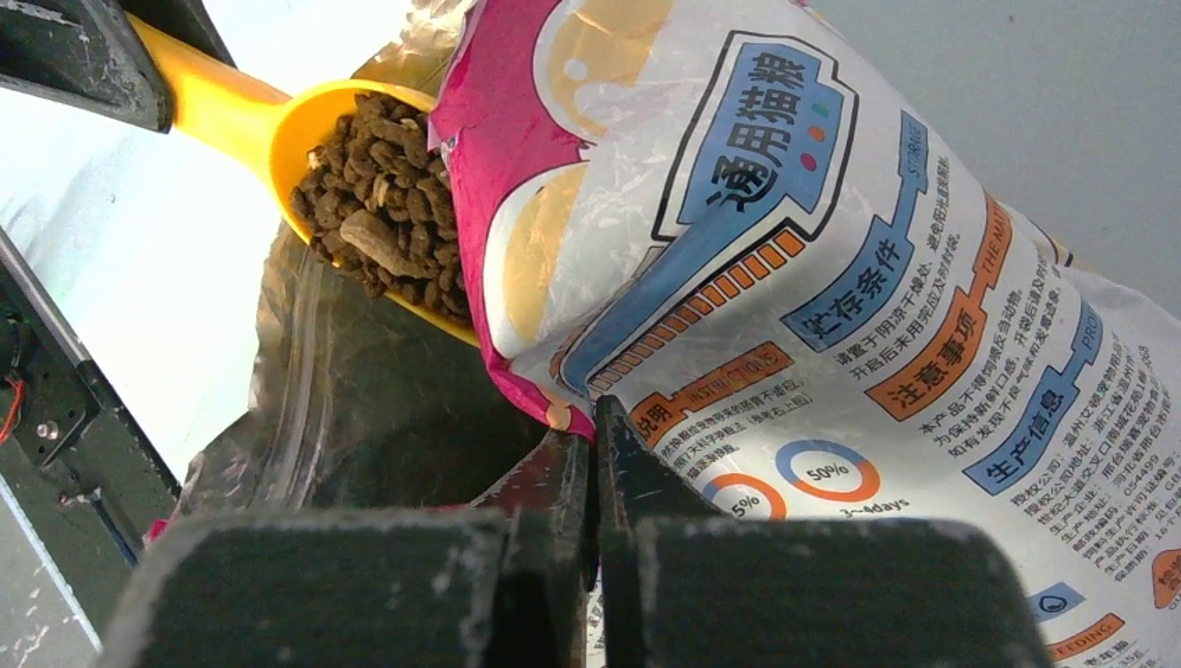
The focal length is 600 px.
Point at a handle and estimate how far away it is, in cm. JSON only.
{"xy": [227, 105], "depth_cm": 16.9}
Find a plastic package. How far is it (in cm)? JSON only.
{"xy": [748, 260], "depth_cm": 10.0}
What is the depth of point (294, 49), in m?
0.43
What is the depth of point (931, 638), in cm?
3.0
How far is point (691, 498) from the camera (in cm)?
8.4
